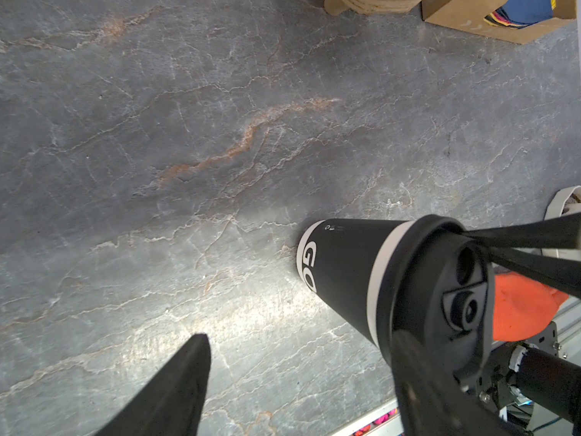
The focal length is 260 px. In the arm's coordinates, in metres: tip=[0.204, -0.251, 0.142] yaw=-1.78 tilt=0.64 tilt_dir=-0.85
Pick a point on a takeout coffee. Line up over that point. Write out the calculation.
Takeout coffee: at (349, 273)
Spot straight below the gripper: (227, 273)
Gap right in the picture ≈ 0.058 m
Gap up in the picture ≈ 0.012 m
Picture right, in the arm's axes = (cos(yaw), sin(yaw)) = (cos(-1.78), sin(-1.78)) = (-0.208, -0.978)
Picture up, in the arm's axes = (-sin(yaw), cos(yaw)) = (0.978, -0.208)
Move = gap right × picture right + gap up × picture up = 0.058 × (-0.208, -0.978) + 0.012 × (0.978, -0.208) = (0.000, -0.059) m
Target = tip + move = (0.204, -0.251) + (0.000, -0.059) = (0.204, -0.310) m
Length of the move = √(0.000² + (-0.059)²) = 0.059 m
Lined up to begin with (within 0.02 m)? 0.059 ≥ 0.02, so no
